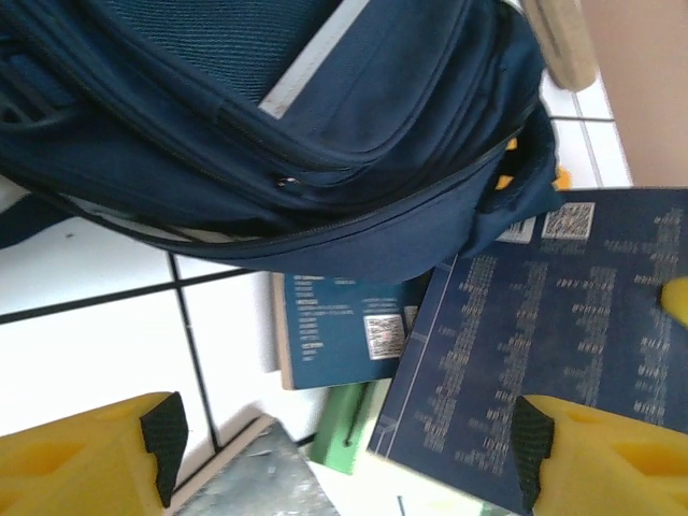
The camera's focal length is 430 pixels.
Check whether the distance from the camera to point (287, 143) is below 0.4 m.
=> yes
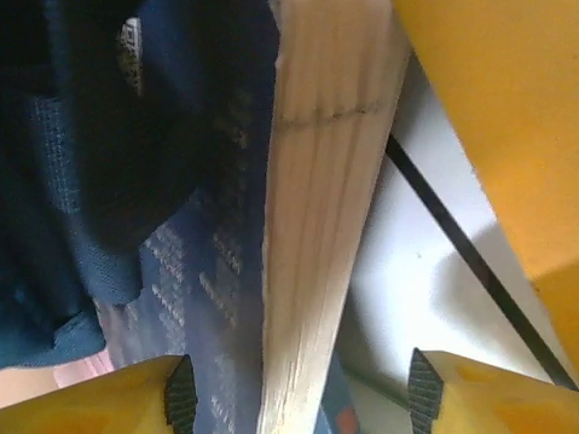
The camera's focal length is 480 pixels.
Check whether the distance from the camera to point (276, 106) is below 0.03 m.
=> no
